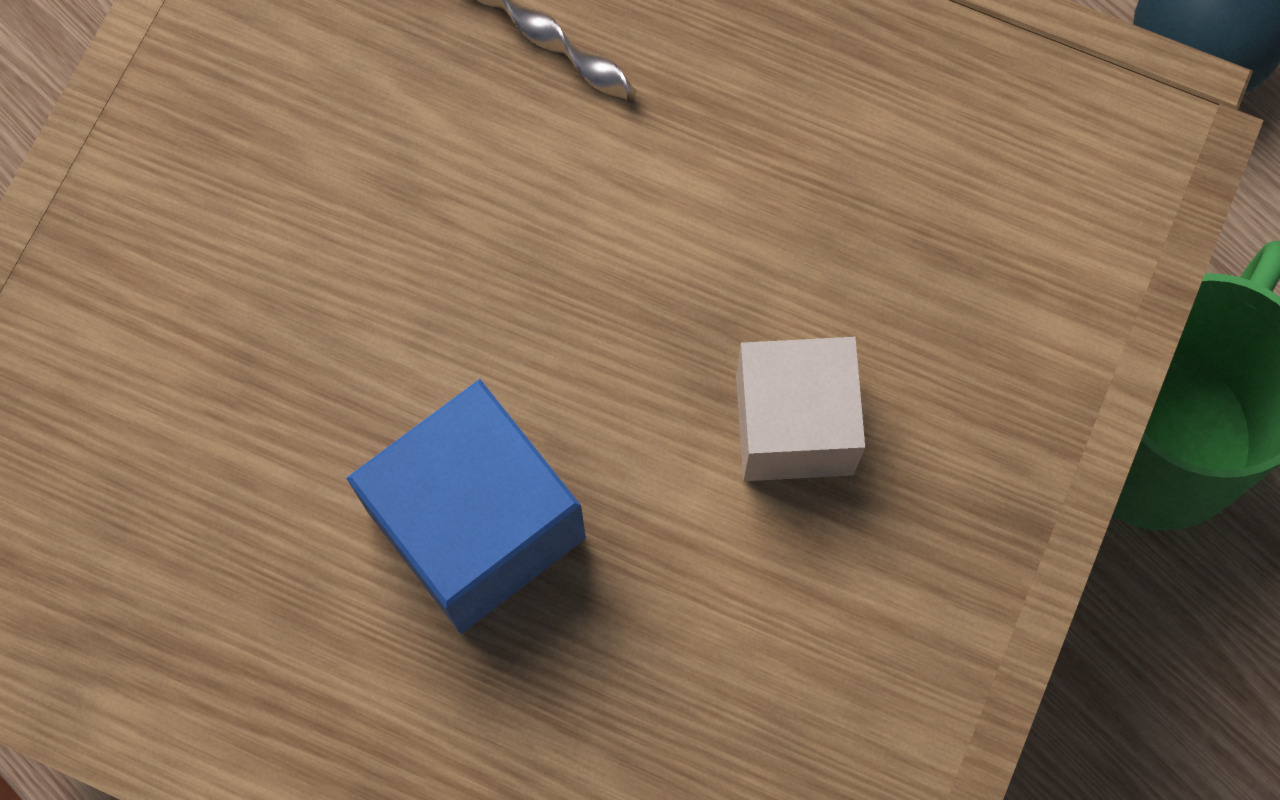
> How far into the scene is the cube @ <799, 408>, counting from the camera?
508 mm
> Would you say the mug @ <1213, 405> is behind the block @ <470, 505>, depth-wise, from the camera's view?
Yes
> What's the range from the camera to the spot at <1128, 518>?
814 mm
> In this picture, how far from the camera is the spot at <1082, 266>?
551 mm
